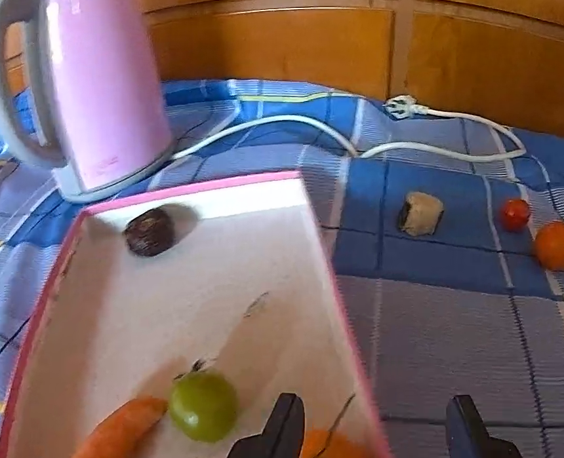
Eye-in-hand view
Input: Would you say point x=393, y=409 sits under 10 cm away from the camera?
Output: no
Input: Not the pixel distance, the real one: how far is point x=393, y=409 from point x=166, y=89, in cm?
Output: 49.5 cm
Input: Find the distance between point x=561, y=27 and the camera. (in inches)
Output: 14.9 in
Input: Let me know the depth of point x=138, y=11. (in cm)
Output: 34.1 cm
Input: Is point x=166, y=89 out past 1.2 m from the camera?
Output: no
